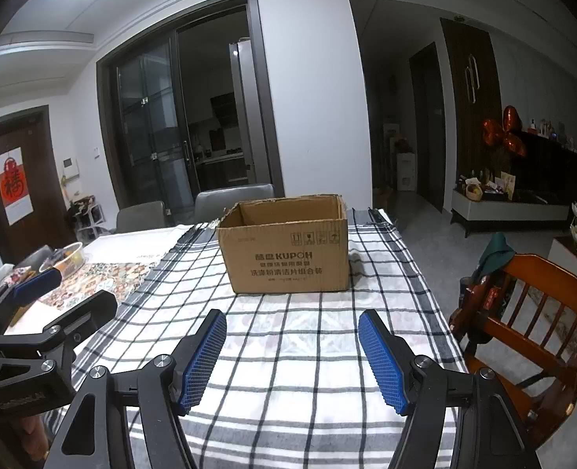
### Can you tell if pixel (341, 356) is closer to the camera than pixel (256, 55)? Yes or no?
Yes.

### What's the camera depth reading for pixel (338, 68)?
Roughly 1.22 m.

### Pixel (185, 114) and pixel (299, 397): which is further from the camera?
Pixel (185, 114), it's more distant.

